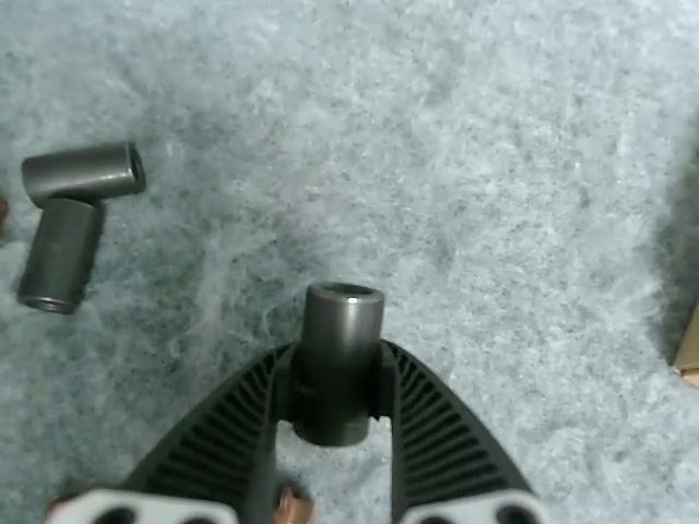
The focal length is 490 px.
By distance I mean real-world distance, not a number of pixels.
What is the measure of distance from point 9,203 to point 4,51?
0.067 metres

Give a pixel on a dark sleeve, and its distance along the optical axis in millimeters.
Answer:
[342,356], 117 millimeters

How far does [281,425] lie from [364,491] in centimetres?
3.2

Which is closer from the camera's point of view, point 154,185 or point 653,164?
point 154,185

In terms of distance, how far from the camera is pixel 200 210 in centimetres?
17.4

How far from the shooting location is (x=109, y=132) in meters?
0.180

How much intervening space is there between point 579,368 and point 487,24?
153mm

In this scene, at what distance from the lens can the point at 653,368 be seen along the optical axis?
17.4 cm

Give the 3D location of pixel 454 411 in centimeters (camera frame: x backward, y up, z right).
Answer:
(-9.7, -2.9, 1.8)

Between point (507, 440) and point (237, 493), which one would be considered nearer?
point (237, 493)

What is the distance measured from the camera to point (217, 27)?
203 millimetres

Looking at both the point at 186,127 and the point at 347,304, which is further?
the point at 186,127

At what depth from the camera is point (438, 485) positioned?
0.080m

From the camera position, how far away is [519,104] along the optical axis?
207 mm

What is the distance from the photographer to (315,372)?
0.118m

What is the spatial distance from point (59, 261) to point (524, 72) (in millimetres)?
193

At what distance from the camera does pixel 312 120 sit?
7.56 inches

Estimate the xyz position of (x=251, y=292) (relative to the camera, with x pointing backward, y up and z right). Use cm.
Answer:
(-16.5, -1.0, -3.7)
